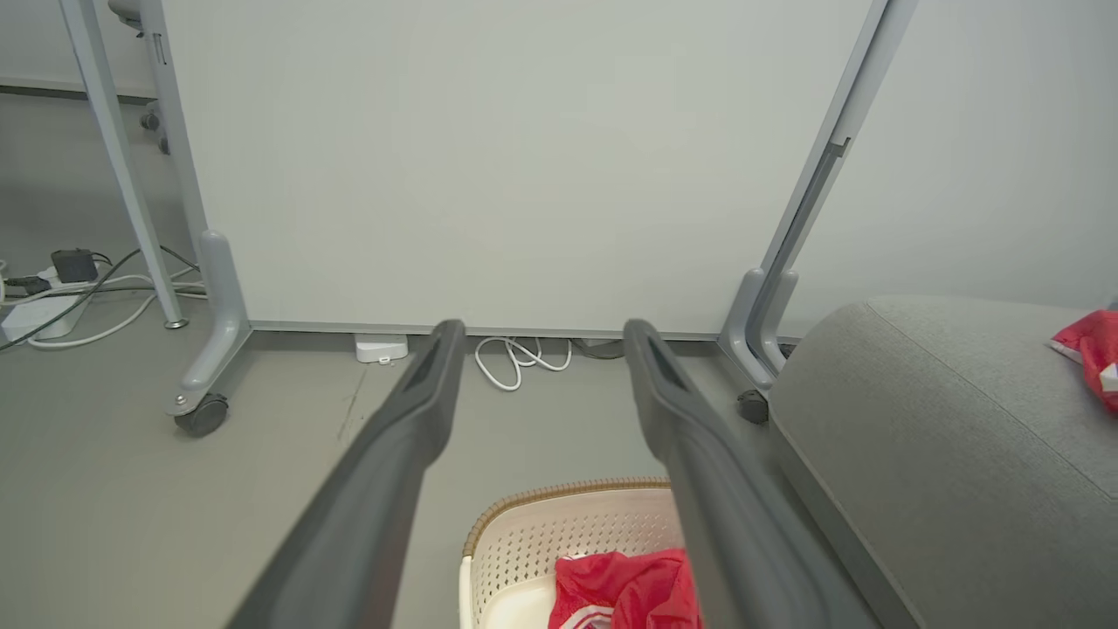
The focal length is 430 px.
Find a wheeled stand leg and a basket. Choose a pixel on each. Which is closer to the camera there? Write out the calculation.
Wheeled stand leg: pixel (196, 407), depth ≈ 58.5 cm
Basket: pixel (599, 516), depth ≈ 48.0 cm
Comparison: 48.0 < 58.5
Closer: basket
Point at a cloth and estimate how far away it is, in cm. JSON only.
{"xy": [618, 592], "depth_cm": 43.0}
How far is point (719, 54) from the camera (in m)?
0.615
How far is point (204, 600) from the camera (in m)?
0.437
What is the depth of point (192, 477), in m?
0.550
